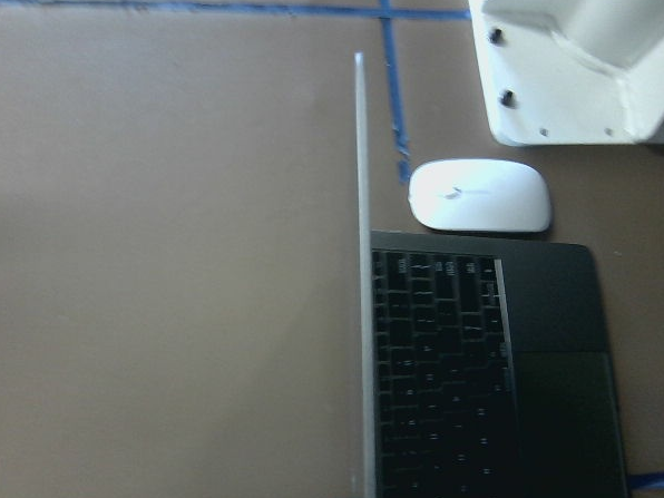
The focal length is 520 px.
what depth is the point at (13, 5) at
Answer:
Roughly 0.419 meters
What's the front-to-back distance from the point at (547, 408) to the point at (390, 19), relative to the camera?
Answer:
Roughly 0.088 meters
The point at (310, 95) or the point at (230, 369), which one's closer?
Answer:
The point at (230, 369)
